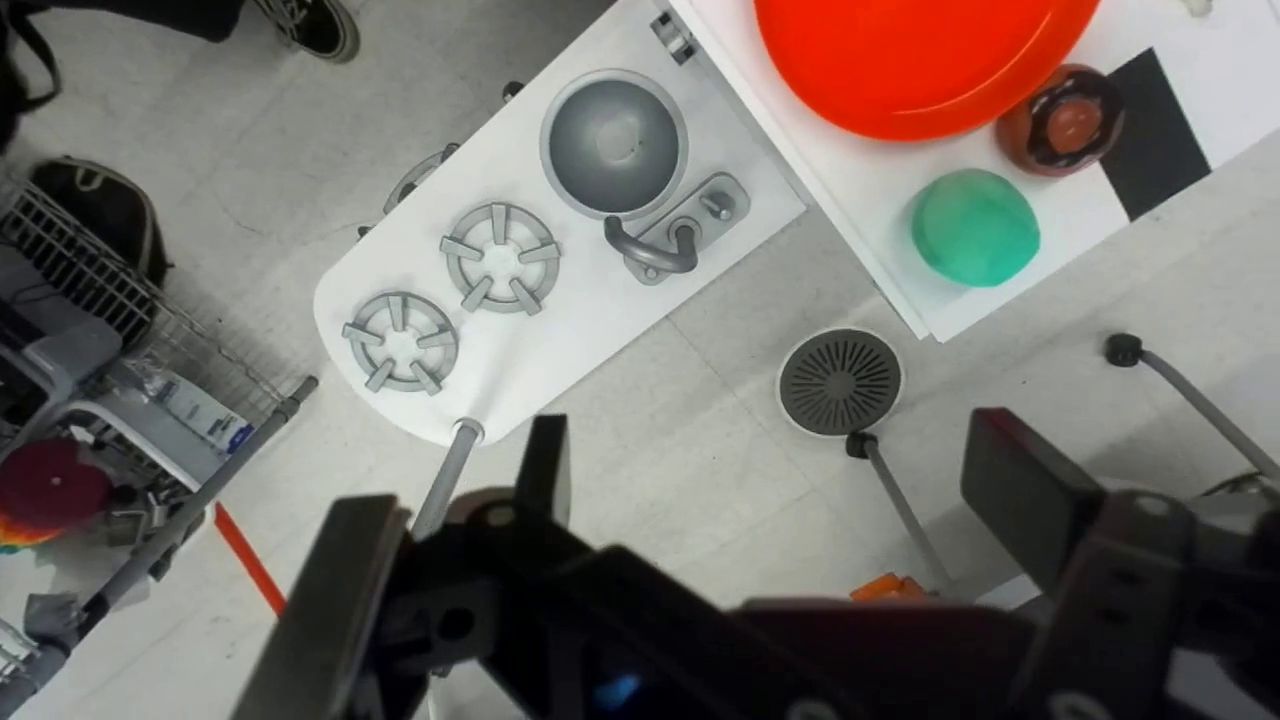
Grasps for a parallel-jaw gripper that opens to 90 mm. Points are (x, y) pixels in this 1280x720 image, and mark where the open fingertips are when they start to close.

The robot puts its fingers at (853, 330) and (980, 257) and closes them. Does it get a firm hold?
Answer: No

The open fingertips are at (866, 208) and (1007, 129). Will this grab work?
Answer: No

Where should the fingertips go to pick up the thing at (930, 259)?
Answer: [[917, 280], [1019, 164]]

